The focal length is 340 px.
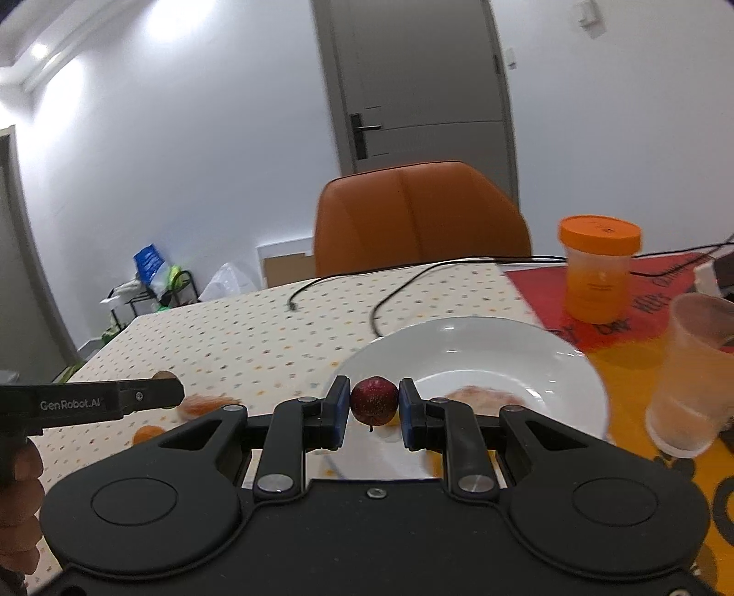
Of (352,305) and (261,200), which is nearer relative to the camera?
(352,305)

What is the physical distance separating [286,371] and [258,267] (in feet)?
5.34

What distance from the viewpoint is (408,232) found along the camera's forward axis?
0.73 m

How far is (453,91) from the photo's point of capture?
56.36 inches

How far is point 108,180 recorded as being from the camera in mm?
1606

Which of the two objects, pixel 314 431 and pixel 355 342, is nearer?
pixel 314 431

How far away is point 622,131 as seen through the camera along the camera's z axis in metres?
0.69

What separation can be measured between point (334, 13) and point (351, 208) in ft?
4.64

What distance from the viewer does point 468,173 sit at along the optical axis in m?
0.73

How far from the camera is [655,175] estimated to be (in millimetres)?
612

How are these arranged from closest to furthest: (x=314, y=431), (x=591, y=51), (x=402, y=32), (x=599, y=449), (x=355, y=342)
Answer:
(x=599, y=449) < (x=314, y=431) < (x=355, y=342) < (x=591, y=51) < (x=402, y=32)

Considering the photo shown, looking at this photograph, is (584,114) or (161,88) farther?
(161,88)

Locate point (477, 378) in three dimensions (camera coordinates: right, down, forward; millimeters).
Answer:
(88, 65, 289)

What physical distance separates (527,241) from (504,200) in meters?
0.11

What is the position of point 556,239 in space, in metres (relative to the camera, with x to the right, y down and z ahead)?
(0.769, -0.280, 1.320)

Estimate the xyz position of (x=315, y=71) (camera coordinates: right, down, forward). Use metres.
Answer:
(-0.308, -1.159, 1.406)

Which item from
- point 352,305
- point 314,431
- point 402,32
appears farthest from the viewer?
point 402,32

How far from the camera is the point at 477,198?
0.72 meters

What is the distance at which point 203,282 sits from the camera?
1893mm

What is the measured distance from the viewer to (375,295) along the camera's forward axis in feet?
1.64

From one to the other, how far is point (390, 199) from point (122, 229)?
6.539 feet

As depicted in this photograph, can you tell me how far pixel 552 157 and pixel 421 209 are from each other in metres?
0.85

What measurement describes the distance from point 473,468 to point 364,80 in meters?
1.77
